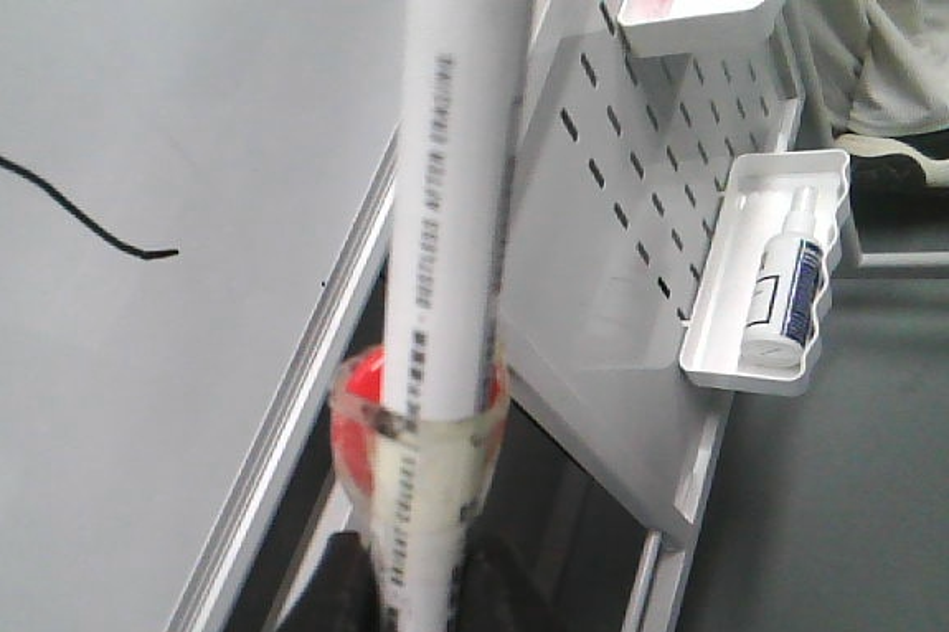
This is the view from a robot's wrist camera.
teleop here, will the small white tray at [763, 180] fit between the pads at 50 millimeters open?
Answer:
no
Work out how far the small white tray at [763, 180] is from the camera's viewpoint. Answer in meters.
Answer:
0.652 meters
